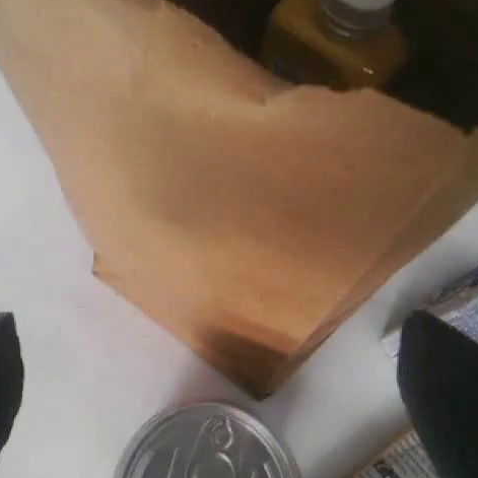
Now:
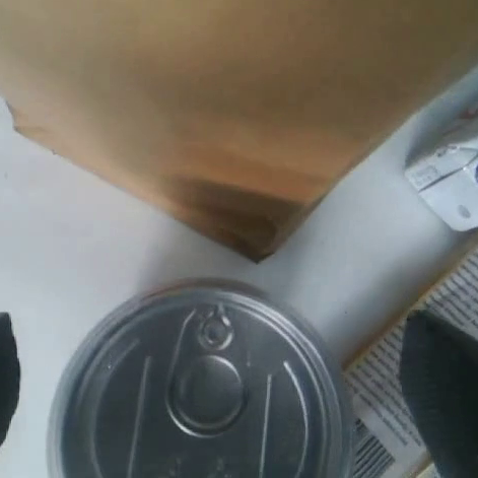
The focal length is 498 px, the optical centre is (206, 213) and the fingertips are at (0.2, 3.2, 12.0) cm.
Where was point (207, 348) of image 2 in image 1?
[215, 447]
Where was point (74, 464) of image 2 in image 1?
out of view
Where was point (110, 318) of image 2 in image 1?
[154, 418]
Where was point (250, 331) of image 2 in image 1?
[243, 438]
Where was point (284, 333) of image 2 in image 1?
[265, 441]
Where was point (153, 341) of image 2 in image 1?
[180, 438]
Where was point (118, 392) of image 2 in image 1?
[154, 472]
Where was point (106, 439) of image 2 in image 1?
out of view
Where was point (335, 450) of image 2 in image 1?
out of view
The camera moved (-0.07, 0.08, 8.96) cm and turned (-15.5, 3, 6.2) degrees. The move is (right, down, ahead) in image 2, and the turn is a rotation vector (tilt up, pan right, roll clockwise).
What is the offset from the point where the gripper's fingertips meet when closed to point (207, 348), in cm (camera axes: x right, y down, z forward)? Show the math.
In image 1: (215, 447)
Lens distortion: small
With the camera's turn undone = (215, 447) rotated by (15.5, -3, -6.2) degrees = (205, 297)
Parallax in y = 297 - 348 = -51 px
Pixels from centre = 297 - 213 = 84 px
Depth = (focal length × move down - pixels from centre × move ahead) / parallax = (498 × 0.08 - 84 × 8.96) / (-51) = (39.84 - 752.64) / (-51) = -712.8 / (-51) = 14.0 cm
Right of the camera = (x - centre x) × depth / focal length = (207 - 206) × 14.0 / 498 = 0.0 cm
Down from the camera = (y - centre y) × depth / focal length = (348 - 213) × 14.0 / 498 = 3.8 cm
Offset = (right, down, depth) - fingertips = (0.0, 3.8, 14.0) - (0.2, 3.2, 12.0) = (-0.2, 0.6, 2.0) cm
Between the fingers? no
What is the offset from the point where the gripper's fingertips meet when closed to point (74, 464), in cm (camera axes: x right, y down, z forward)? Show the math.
In image 1: out of view, so can't triangulate
Depth by eye ≈ 12.5 cm
Right of the camera = (x - centre x) × depth / focal length = (74 - 206) × 12.5 / 498 = -3.3 cm
Down from the camera = (y - centre y) × depth / focal length = (464 - 213) × 12.5 / 498 = 6.3 cm
Offset = (right, down, depth) - fingertips = (-3.3, 6.3, 12.5) - (0.2, 3.2, 12.0) = (-3.5, 3.1, 0.5) cm
Between the fingers? no
